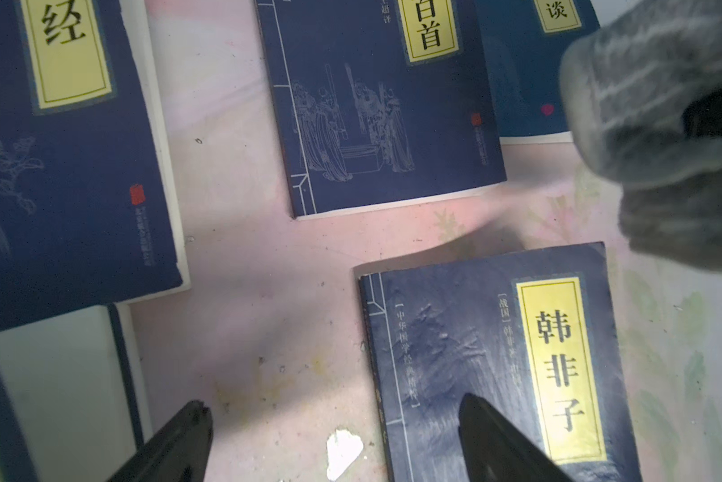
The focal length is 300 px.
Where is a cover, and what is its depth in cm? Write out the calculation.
Position in the image: (501, 328)
Endpoints: (378, 397), (619, 360)
Size in the image = √((619 − 378)² + (397 − 360)²) = 244 px
Actual size ≈ 12.7 cm
Depth = focal length × actual size / size in the image = 300 × 12.7 / 244 = 15.6 cm
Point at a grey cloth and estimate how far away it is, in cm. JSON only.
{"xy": [611, 72], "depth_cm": 9.2}
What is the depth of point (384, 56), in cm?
17.5
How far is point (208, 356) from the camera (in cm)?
13.4
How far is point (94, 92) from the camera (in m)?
0.118
